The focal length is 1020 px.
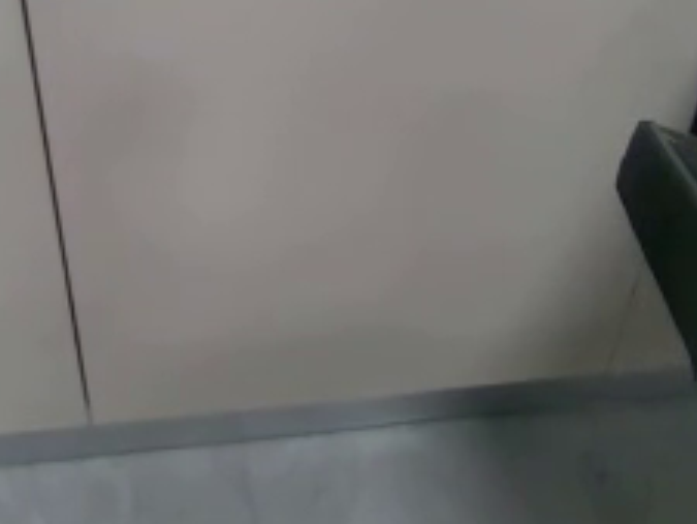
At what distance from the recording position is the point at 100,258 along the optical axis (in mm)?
664

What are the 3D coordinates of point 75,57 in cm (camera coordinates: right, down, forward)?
(-15.5, -11.7, 55.3)

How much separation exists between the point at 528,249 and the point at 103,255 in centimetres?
30.4

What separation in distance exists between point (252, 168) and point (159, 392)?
0.749 feet

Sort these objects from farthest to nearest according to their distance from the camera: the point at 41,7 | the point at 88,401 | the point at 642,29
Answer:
the point at 88,401
the point at 642,29
the point at 41,7

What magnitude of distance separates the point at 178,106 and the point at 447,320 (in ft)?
0.97

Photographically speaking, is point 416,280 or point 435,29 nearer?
point 435,29

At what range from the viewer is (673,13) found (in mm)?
632

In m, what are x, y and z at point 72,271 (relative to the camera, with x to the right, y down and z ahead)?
(-0.188, 0.007, 0.667)

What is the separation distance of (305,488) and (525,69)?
43.1 centimetres

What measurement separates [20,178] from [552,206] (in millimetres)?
363

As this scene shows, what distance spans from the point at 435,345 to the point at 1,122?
38.8cm

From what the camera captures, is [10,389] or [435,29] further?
[10,389]

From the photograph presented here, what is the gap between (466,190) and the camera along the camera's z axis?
69.5 centimetres

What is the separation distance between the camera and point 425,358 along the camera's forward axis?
2.664ft

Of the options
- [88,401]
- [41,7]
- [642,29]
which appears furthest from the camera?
[88,401]

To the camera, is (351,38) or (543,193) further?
(543,193)

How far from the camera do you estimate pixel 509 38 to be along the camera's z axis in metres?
0.61

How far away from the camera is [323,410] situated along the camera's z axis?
91.3 centimetres

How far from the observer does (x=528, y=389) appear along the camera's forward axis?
37.66 inches

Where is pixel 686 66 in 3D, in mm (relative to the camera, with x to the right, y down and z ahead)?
(208, -123, 663)

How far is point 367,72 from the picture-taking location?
60.8 centimetres

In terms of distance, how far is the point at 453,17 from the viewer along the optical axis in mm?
595
